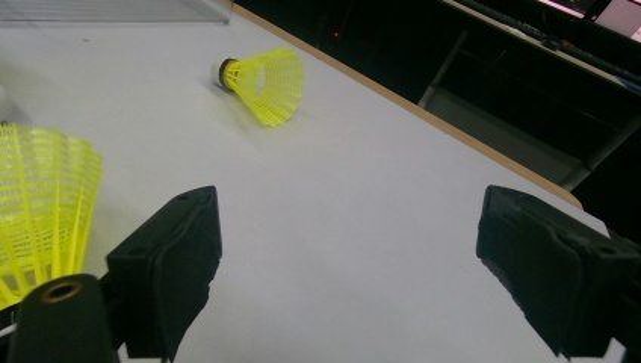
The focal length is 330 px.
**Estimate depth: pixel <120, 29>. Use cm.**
32.7 cm

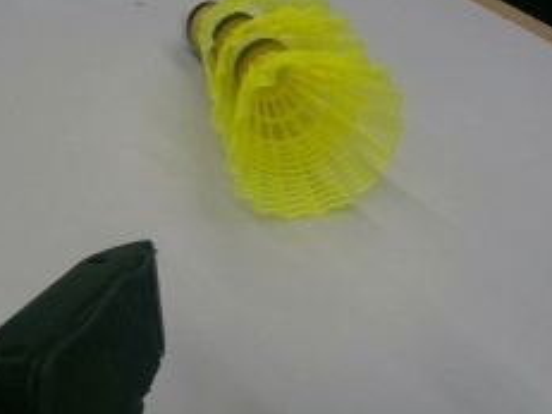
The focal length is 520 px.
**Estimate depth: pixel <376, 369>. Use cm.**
15.2 cm

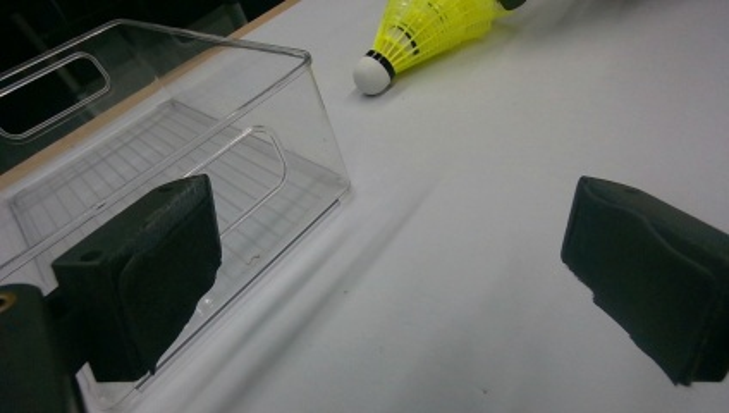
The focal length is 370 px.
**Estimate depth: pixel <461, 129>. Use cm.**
22.6 cm

